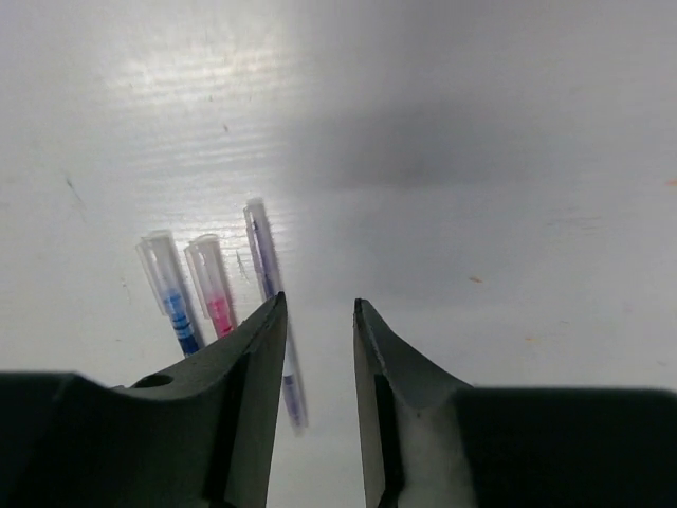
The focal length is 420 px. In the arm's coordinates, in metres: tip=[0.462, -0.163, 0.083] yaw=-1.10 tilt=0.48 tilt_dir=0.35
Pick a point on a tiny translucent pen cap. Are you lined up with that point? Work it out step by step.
Tiny translucent pen cap: at (156, 249)
Where the gripper would land: (318, 240)
Error right in the picture ≈ -0.083 m
Error up in the picture ≈ -0.004 m
Picture right, in the arm's axes = (cos(yaw), sin(yaw)) = (cos(-1.10), sin(-1.10)) = (0.454, -0.891)
Picture up, in the arm's axes = (-sin(yaw), cos(yaw)) = (0.891, 0.454)
Move = error right * picture right + error up * picture up = -0.083 * (0.454, -0.891) + (-0.004) * (0.891, 0.454) = (-0.041, 0.072) m
New position = tip + move = (0.462, -0.163) + (-0.041, 0.072) = (0.421, -0.091) m
Length of the move = sqrt((-0.041)^2 + 0.072^2) = 0.083 m
Lined up (within 0.02 m)? 0.083 >= 0.02, so no
